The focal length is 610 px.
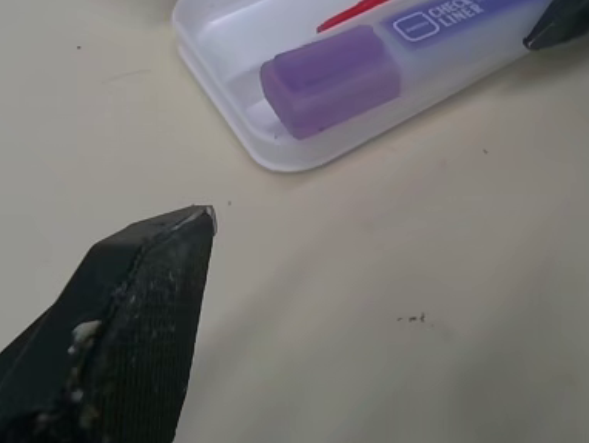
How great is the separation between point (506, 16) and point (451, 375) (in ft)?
0.398

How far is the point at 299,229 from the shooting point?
0.658 feet

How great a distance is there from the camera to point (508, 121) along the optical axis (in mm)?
208

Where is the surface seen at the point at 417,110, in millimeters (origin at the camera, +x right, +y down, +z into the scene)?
(44, -40, 213)

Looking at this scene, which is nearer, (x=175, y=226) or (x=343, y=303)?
(x=175, y=226)

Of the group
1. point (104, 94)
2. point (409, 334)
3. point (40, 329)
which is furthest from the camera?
point (104, 94)

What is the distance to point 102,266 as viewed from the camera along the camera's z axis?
75 millimetres

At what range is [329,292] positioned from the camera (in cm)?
18.7

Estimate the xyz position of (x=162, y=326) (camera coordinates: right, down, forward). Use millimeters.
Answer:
(-17, 13, 83)

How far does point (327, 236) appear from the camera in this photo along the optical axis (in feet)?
0.647

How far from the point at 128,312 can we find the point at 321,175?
0.469ft

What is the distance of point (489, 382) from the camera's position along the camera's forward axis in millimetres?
158

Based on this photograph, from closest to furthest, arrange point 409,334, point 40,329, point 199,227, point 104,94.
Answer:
point 40,329 → point 199,227 → point 409,334 → point 104,94

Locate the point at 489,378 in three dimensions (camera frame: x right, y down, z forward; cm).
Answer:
(5.1, 4.1, 15.8)

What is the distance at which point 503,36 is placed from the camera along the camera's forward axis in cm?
20.1

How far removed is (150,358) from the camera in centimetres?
7.9

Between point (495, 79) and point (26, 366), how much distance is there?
0.642ft

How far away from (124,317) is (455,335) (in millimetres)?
119

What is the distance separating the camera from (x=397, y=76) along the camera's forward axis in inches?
7.62

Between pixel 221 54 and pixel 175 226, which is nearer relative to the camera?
pixel 175 226

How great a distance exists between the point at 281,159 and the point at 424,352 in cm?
8.2

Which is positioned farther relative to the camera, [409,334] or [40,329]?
[409,334]

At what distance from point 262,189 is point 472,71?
86 millimetres
